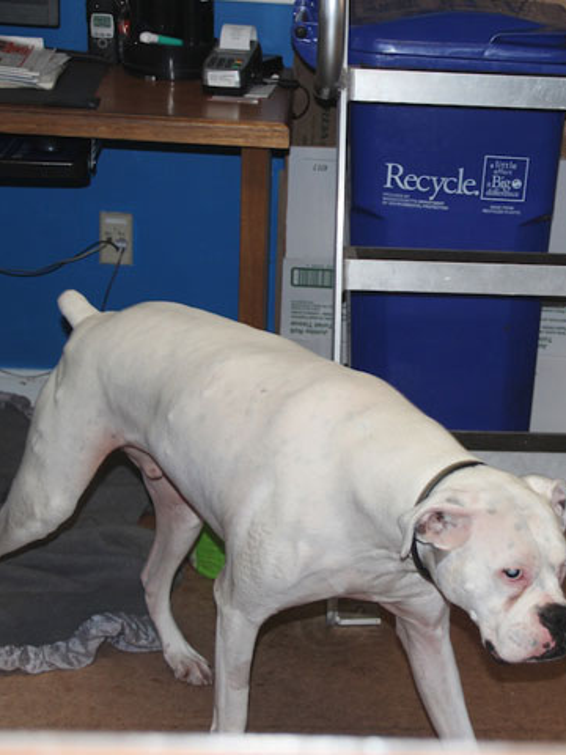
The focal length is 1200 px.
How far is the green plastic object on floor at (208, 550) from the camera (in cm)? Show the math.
Opposite edges: (216, 537), (198, 574)
True size ≈ 8.8 cm
Apparent size = √((216 − 198)² + (574 − 537)²) = 41 px
Distance = focal length × true size / apparent size = 1200 × 8.8 / 41 = 257.6 cm
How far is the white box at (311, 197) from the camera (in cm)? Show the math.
Opposite edges: (313, 146), (309, 261)
True size ≈ 28.9 cm
Apparent size = √((313 − 309)² + (261 − 146)²) = 115 px
Distance = focal length × true size / apparent size = 1200 × 28.9 / 115 = 301.6 cm
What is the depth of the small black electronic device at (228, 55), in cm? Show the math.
Opposite edges: (233, 23), (233, 95)
True size ≈ 15.6 cm
Apparent size = 95 − 23 = 72 px
Distance = focal length × true size / apparent size = 1200 × 15.6 / 72 = 260.0 cm
